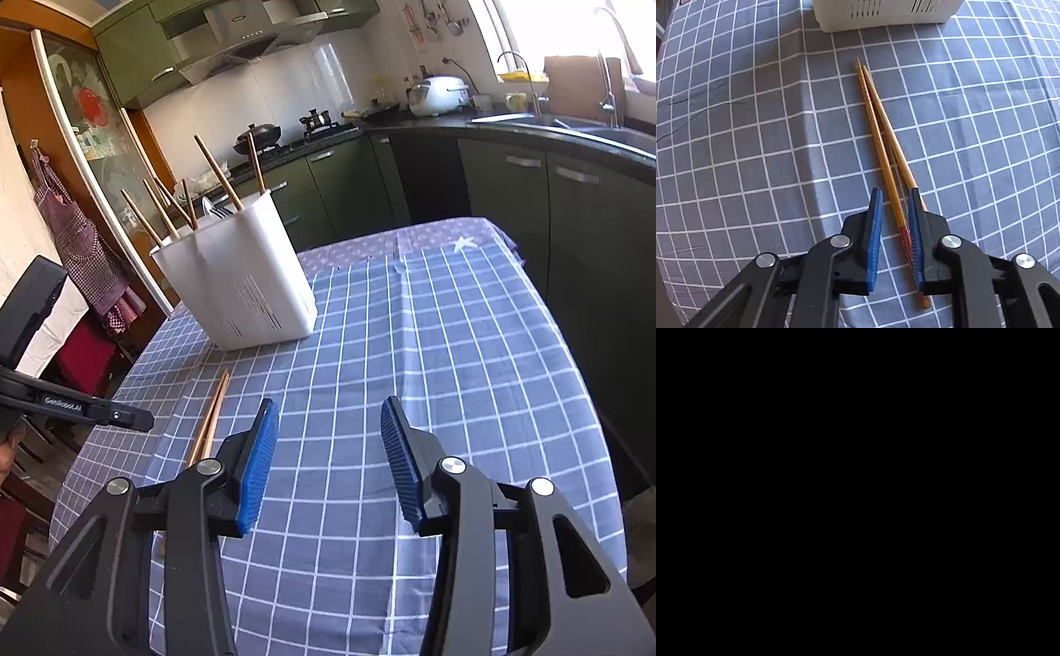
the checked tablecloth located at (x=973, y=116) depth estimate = 19.2 cm.
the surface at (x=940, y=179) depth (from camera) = 18.7 cm.
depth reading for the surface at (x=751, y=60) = 19.4 cm.
